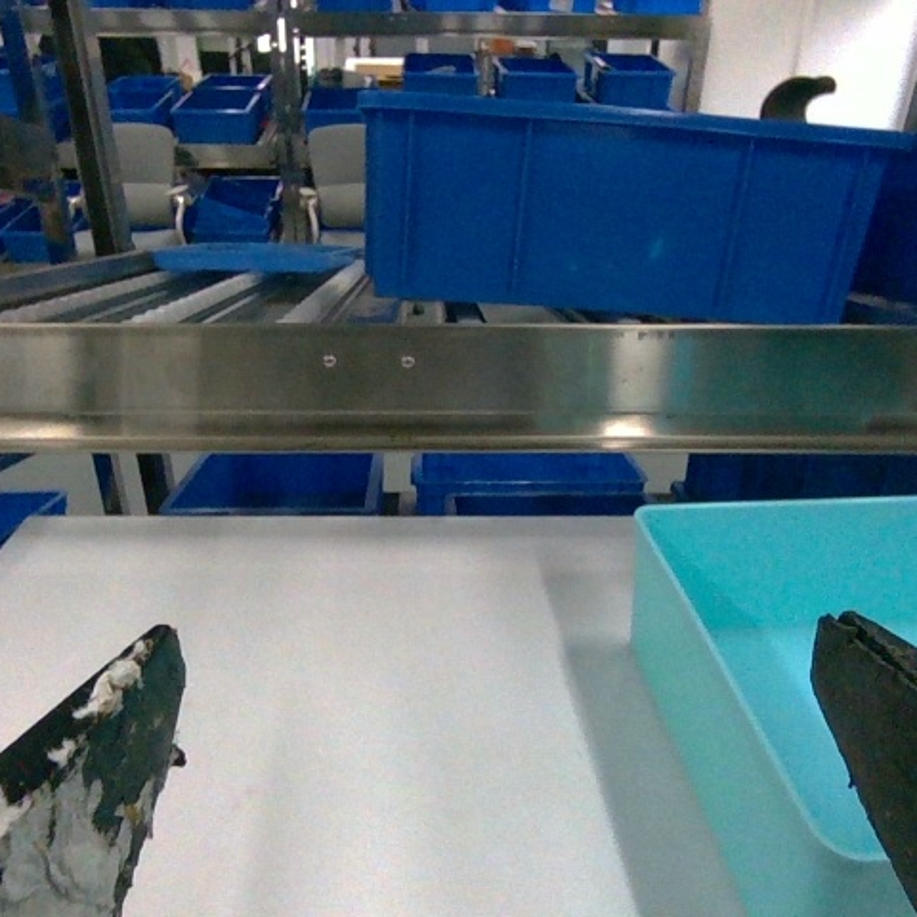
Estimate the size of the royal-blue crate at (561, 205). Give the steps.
Real span ≈ 44.1 cm
Opposite edges: (366, 192), (866, 227)
Span in the image = sqrt((866 - 366)^2 + (227 - 192)^2) = 501 px
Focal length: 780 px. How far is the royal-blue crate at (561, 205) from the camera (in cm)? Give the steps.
Depth = focal length * real span / span in the image = 780 * 44.1 / 501 = 68.7 cm
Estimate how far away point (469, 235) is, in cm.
69.1
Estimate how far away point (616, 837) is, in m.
0.385
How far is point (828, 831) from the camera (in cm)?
37.8
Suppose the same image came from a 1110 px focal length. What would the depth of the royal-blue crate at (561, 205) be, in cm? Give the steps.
Depth = focal length * real span / span in the image = 1110 * 44.1 / 501 = 97.7 cm
